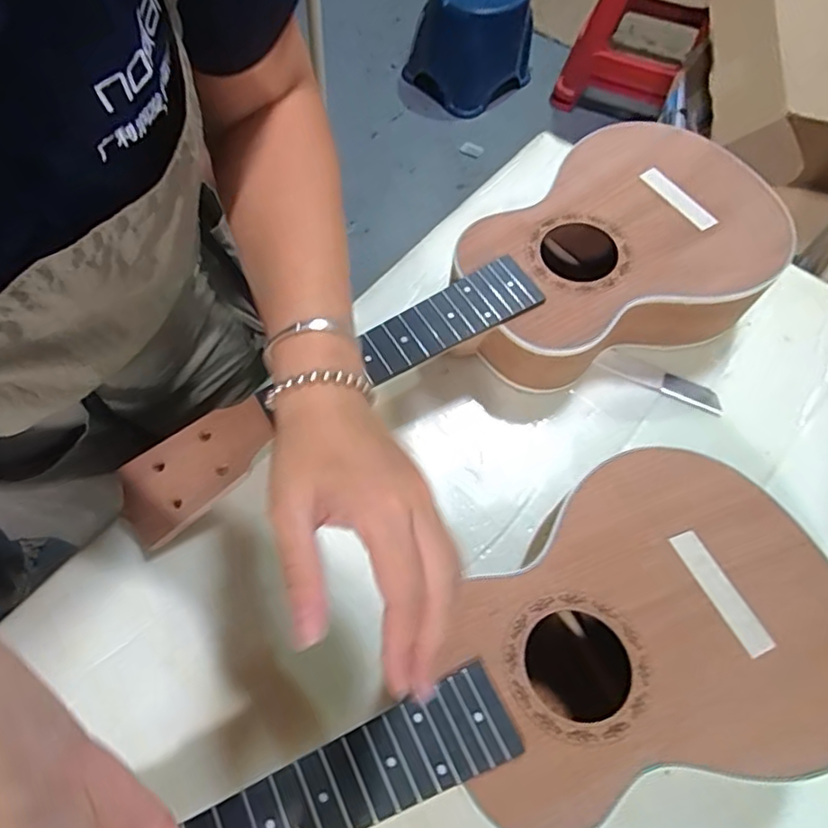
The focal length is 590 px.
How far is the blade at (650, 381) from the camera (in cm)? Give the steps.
Endpoints: (596, 359), (723, 409)
Real size ~ 10.5 cm
Size in pixels = sqrt((723 - 596)**2 + (409 - 359)**2) = 136 px
Depth = focal length * real size / size in pixels = 590 * 10.5 / 136 = 45.6 cm
